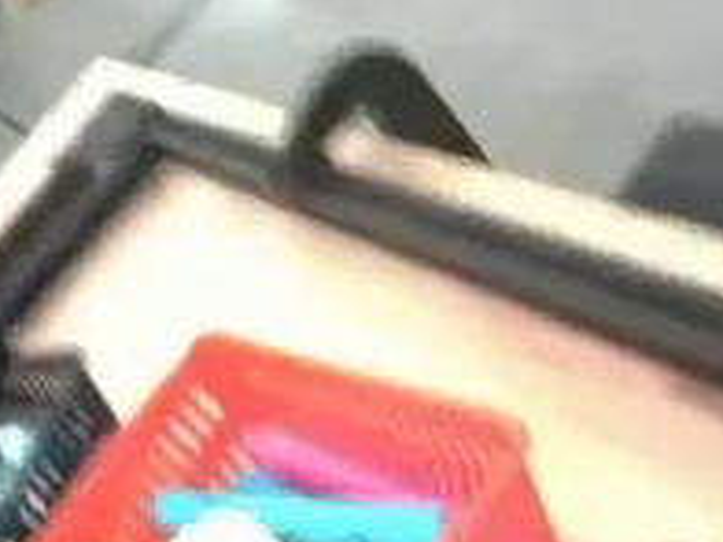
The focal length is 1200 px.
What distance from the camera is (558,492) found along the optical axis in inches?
14.36

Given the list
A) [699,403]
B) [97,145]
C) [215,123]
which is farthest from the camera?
[97,145]

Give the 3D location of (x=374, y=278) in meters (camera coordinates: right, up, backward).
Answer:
(0.003, -0.003, -0.481)

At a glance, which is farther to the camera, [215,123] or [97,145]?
[97,145]

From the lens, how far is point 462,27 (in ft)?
7.443

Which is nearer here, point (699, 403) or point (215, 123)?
point (699, 403)

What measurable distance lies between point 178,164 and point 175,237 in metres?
0.065

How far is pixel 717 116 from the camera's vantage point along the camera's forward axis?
1750mm

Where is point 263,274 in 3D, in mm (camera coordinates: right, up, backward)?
(-43, -2, -526)

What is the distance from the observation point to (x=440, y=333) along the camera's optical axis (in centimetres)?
43.8

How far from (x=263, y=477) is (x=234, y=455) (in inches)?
0.76

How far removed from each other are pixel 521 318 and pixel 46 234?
0.319 meters

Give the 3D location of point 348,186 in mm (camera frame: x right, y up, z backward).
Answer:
(-8, 34, -510)

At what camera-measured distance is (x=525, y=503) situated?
31.7 centimetres

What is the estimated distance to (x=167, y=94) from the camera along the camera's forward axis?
26.50 inches

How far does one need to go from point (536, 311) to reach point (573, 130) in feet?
4.936

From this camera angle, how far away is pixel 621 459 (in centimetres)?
36.2

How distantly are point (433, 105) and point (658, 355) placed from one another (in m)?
0.203

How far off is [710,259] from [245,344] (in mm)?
142

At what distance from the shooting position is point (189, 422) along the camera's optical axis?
417 millimetres

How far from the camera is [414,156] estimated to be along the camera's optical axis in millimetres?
515

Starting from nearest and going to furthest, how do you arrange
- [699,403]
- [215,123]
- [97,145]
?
[699,403] → [215,123] → [97,145]
